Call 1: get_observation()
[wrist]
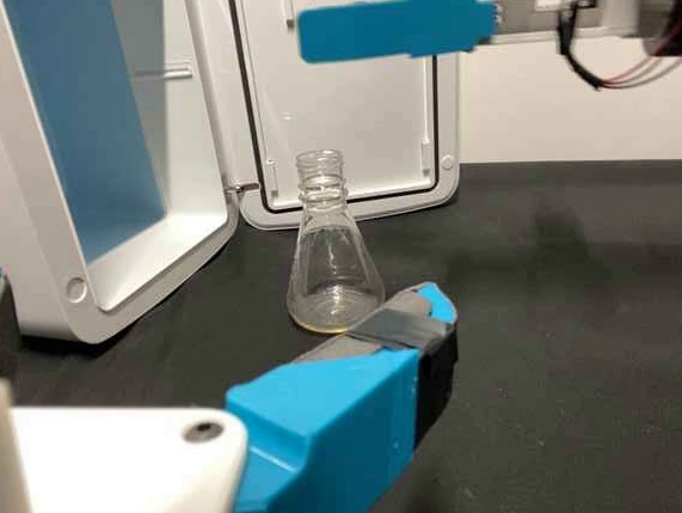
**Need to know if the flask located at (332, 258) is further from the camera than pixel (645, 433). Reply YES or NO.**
YES.

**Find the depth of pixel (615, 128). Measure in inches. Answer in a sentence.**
Pixel (615, 128) lies at roughly 28.1 inches from the camera.

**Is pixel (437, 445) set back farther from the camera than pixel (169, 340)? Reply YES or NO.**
NO.

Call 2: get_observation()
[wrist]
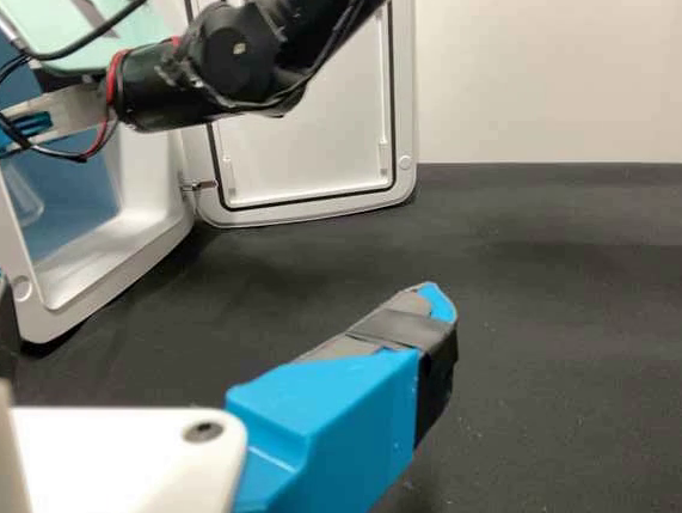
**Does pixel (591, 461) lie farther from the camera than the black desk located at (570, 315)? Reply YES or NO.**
NO.

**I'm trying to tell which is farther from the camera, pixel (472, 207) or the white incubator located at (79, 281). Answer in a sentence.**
In this photo, of pixel (472, 207) and the white incubator located at (79, 281), the more distant one is pixel (472, 207).

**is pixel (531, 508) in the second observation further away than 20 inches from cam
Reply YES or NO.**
NO.

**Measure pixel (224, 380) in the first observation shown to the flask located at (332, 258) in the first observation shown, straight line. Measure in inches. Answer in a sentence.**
The distance of pixel (224, 380) in the first observation shown from the flask located at (332, 258) in the first observation shown is about 4.6 inches.

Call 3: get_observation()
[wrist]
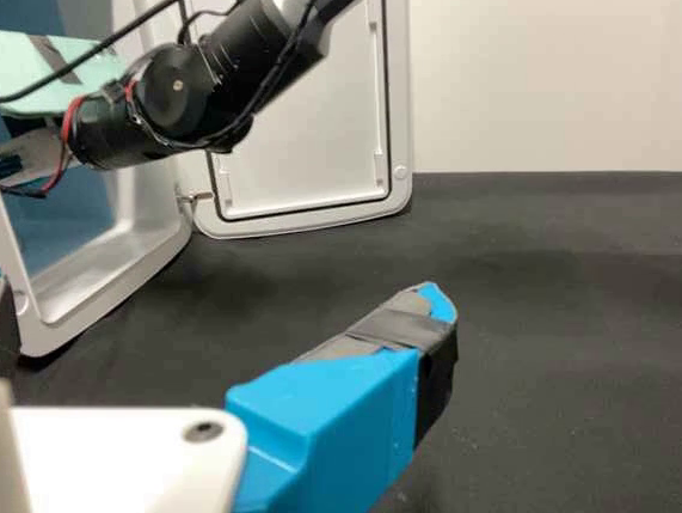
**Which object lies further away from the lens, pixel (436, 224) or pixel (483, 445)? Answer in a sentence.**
Out of pixel (436, 224) and pixel (483, 445), the one further from the camera is pixel (436, 224).

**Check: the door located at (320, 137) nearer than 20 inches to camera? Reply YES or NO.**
NO.

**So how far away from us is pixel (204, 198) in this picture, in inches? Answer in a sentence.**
The camera sees pixel (204, 198) at a depth of 24.3 inches.

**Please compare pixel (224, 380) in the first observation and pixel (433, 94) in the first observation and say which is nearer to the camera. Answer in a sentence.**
Pixel (224, 380) in the first observation and pixel (433, 94) in the first observation differ in depth, and the closer of them is pixel (224, 380) in the first observation.

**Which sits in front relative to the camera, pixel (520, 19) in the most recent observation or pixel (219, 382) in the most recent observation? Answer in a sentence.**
Between pixel (520, 19) in the most recent observation and pixel (219, 382) in the most recent observation, the one closer to the camera is pixel (219, 382) in the most recent observation.

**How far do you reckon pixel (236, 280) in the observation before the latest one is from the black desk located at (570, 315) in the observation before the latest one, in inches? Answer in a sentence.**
The estimated distance from the black desk located at (570, 315) in the observation before the latest one to pixel (236, 280) in the observation before the latest one is 11.6 inches.

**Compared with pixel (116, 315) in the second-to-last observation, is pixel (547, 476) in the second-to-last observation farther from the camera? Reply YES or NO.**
NO.

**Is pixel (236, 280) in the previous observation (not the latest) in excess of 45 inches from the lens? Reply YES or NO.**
NO.

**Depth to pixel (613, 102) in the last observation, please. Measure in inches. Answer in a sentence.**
The estimated depth of pixel (613, 102) in the last observation from the camera is 27.9 inches.

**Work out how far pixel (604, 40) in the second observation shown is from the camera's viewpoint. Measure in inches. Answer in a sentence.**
Pixel (604, 40) in the second observation shown appears at a camera distance of 26.8 inches.

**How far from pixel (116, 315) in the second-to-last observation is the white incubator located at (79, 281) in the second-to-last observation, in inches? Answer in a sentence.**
The distance from the white incubator located at (79, 281) in the second-to-last observation to pixel (116, 315) in the second-to-last observation is 1.8 inches.

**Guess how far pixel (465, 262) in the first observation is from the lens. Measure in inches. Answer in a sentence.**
From where the picture was taken, pixel (465, 262) in the first observation is about 19.9 inches away.

